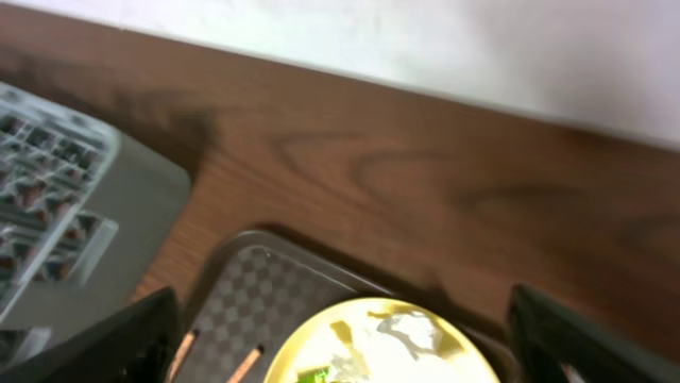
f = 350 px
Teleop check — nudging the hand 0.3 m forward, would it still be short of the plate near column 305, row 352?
Nope
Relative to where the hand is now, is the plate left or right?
Left
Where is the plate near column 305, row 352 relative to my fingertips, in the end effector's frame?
Left: 0.027 m, down: 0.170 m and forward: 0.131 m
